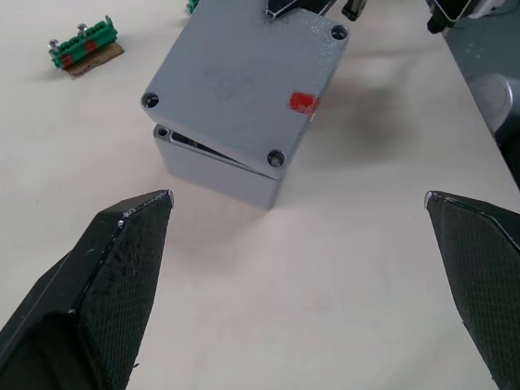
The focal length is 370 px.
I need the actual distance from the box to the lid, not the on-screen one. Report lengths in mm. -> 55
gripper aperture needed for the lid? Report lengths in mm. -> 73
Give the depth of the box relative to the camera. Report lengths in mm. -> 194
